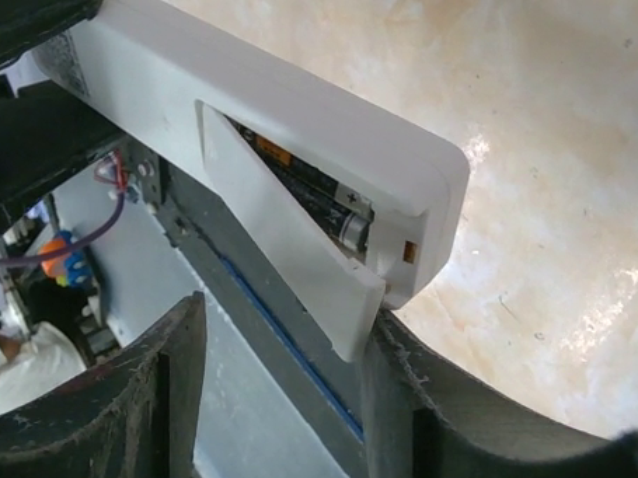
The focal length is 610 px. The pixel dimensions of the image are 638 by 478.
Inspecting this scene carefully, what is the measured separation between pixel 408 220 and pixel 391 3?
0.407 feet

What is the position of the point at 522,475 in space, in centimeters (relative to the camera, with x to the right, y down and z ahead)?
(1.5, 1.8, 4.6)

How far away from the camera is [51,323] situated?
9.567ft

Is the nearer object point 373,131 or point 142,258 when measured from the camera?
point 373,131

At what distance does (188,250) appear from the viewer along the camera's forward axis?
476mm

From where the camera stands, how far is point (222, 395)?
0.569 meters

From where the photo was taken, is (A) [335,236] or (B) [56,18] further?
(B) [56,18]

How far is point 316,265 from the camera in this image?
4.99 inches

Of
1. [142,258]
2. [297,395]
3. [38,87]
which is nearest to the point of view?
[38,87]

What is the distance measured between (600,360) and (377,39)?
0.133 m

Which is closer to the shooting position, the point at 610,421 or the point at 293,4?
the point at 610,421

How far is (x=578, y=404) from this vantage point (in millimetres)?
214

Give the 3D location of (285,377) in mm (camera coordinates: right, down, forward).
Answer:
(-24, 95, 418)

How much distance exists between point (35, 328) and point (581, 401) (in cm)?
294.1

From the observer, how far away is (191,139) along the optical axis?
5.75 inches

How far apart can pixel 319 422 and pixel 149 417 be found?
0.327m

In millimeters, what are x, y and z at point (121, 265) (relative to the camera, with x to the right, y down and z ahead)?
(-234, 31, 709)

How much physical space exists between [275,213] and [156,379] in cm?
4.8

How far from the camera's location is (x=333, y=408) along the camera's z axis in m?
0.370

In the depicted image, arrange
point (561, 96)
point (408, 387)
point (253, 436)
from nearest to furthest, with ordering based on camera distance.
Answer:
point (408, 387) → point (561, 96) → point (253, 436)

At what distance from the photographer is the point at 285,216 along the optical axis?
0.129 m

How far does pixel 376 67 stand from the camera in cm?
22.6

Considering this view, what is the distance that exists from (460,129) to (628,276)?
6.9 centimetres
